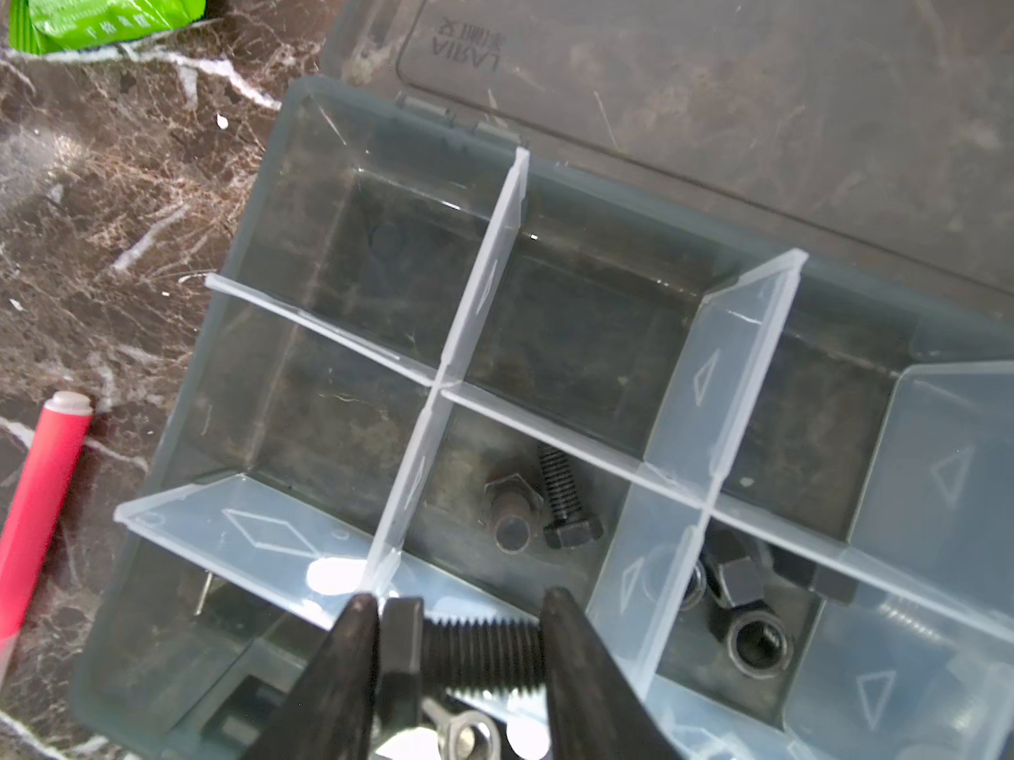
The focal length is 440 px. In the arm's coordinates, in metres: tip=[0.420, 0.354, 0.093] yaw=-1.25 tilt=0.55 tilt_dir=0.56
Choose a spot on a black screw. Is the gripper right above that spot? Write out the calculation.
Black screw: at (479, 654)
Going straight down, the gripper lands at: (456, 615)
Error right in the picture ≈ 0.005 m
Error up in the picture ≈ -0.005 m
Picture right, in the arm's axes = (cos(yaw), sin(yaw)) = (cos(-1.25), sin(-1.25)) = (0.315, -0.949)
Picture up, in the arm's axes = (-sin(yaw), cos(yaw)) = (0.949, 0.315)
Move = error right · picture right + error up · picture up = 0.005 · (0.315, -0.949) + (-0.005) · (0.949, 0.315) = (-0.003, -0.006) m
Goal = tip + move = (0.420, 0.354) + (-0.003, -0.006) = (0.417, 0.348) m
Distance to move = √((-0.003)² + (-0.006)²) = 0.007 m
Lined up (within 0.02 m)? 0.007 < 0.02, so yes
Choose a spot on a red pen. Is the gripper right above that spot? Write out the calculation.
Red pen: at (23, 552)
Going straight down, the gripper lands at: (456, 615)
Error right in the picture ≈ -0.189 m
Error up in the picture ≈ -0.016 m (as if seen from straight overhead; perspective puts the point's pixel above the landing spot)
Picture right, in the arm's axes = (cos(yaw), sin(yaw)) = (cos(-1.25), sin(-1.25)) = (0.315, -0.949)
Picture up, in the arm's axes = (-sin(yaw), cos(yaw)) = (0.949, 0.315)
Move = error right · picture right + error up · picture up = -0.189 · (0.315, -0.949) + (-0.016) · (0.949, 0.315) = (-0.075, 0.174) m
Goal = tip + move = (0.420, 0.354) + (-0.075, 0.174) = (0.345, 0.528) m
Distance to move = √((-0.075)² + 0.174²) = 0.189 m
Lined up (within 0.02 m)? 0.189 ≥ 0.02, so no
